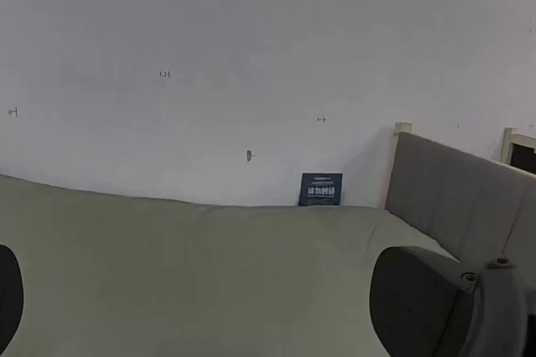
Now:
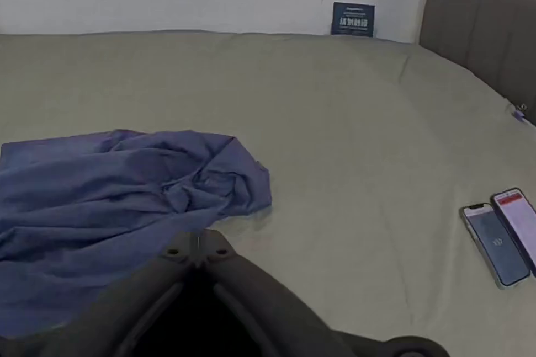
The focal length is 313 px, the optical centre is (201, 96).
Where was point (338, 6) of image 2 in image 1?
[306, 177]
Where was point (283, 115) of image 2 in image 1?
[244, 316]
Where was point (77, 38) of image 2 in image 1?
[48, 192]
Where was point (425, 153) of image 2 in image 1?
[378, 347]
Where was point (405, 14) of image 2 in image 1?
[372, 179]
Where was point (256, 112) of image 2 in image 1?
[218, 313]
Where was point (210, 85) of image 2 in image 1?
[175, 277]
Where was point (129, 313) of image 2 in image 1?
on the gripper
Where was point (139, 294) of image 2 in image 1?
on the gripper
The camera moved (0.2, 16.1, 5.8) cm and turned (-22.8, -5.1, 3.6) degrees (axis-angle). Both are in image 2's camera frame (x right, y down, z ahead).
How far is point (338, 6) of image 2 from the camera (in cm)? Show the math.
Same point in image 1: (306, 177)
Lens distortion: too large to triangulate
Depth ≈ 110.1 cm
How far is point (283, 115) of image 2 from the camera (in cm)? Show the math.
Same point in image 1: (244, 316)
Lens distortion: too large to triangulate
Depth ≈ 58.7 cm
